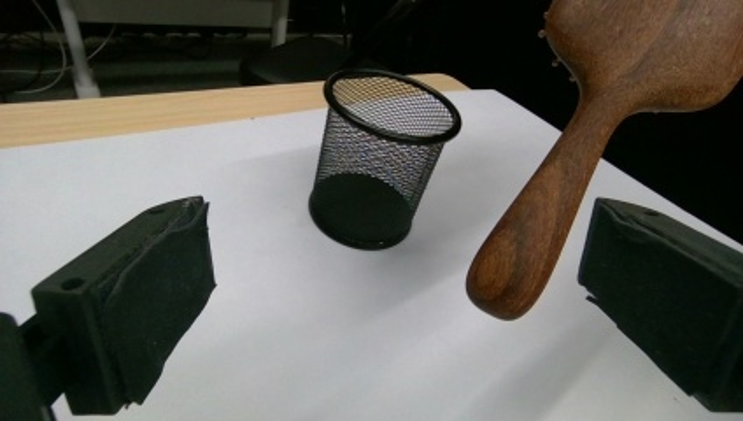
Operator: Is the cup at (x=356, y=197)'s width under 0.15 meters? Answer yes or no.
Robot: yes
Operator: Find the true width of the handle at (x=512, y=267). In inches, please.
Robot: approx. 0.9 inches
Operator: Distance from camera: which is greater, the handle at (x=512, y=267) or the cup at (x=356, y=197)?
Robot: the cup
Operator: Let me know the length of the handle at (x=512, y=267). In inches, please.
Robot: approx. 3.8 inches
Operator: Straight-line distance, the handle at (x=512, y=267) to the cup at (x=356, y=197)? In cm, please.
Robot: approx. 12.4 centimeters
